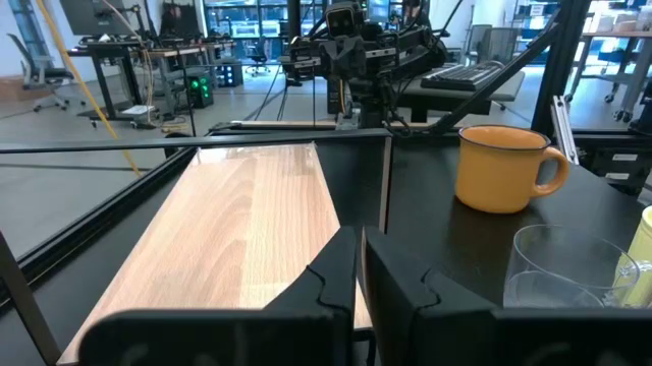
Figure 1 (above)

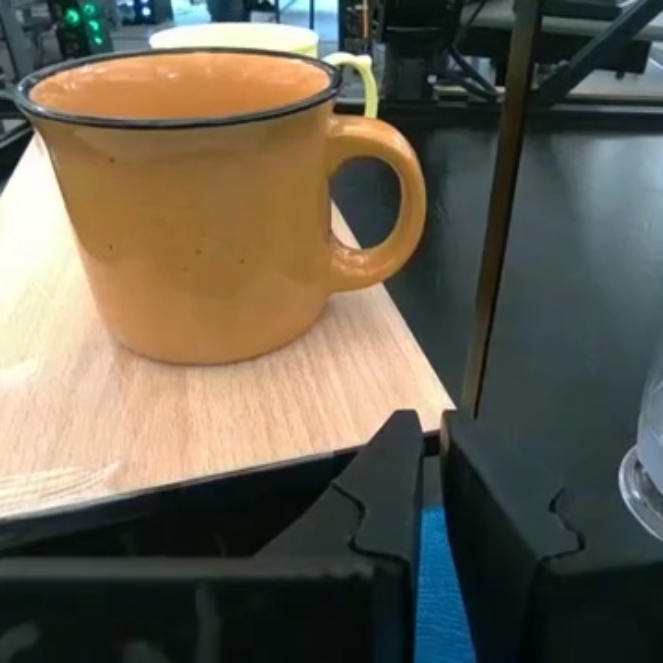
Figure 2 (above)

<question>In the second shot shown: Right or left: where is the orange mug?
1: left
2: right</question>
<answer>1: left</answer>
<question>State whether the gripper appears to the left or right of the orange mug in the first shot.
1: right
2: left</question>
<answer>2: left</answer>
